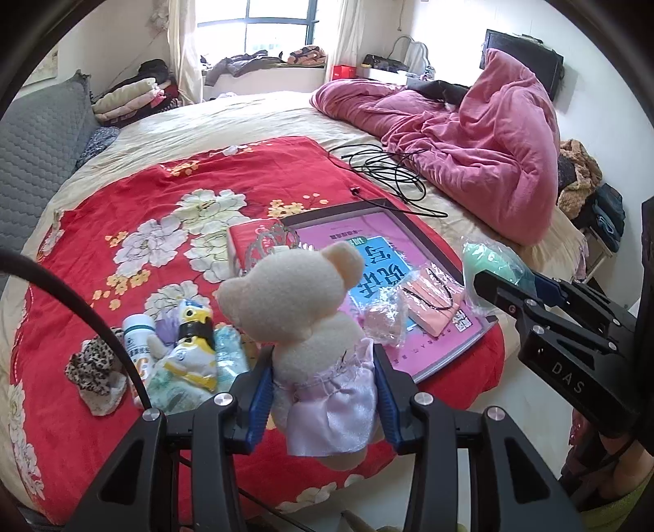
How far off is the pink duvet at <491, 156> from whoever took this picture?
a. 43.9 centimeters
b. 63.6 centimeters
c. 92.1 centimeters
a. 43.9 centimeters
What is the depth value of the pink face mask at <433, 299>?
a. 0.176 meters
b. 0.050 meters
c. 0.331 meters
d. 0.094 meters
c. 0.331 meters
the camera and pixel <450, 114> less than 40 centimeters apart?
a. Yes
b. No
b. No
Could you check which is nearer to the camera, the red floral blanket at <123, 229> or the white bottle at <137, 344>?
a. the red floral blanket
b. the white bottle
b. the white bottle
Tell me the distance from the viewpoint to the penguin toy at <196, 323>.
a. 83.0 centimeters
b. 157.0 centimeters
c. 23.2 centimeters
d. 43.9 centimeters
c. 23.2 centimeters
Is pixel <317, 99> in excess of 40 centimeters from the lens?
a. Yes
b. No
a. Yes
